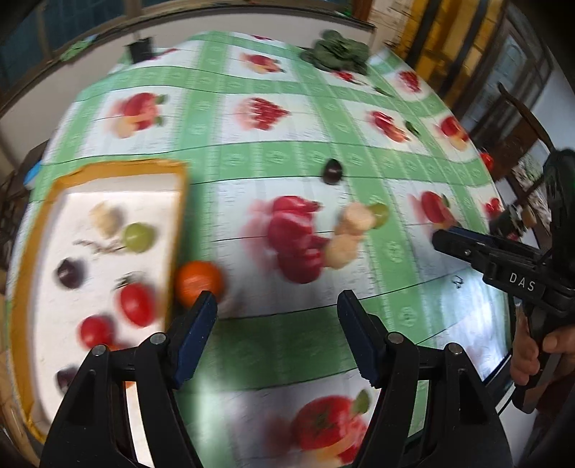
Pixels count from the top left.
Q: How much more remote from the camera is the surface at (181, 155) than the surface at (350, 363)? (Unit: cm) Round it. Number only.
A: 8
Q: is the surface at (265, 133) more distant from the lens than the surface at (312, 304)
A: yes
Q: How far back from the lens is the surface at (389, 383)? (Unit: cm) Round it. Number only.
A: 5
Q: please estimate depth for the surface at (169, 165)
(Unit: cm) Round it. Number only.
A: 17
